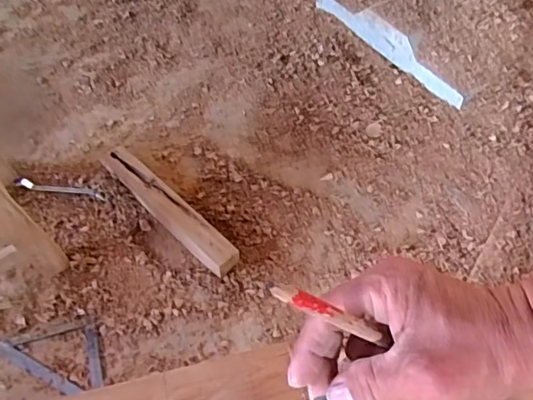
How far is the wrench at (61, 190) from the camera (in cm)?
128.6
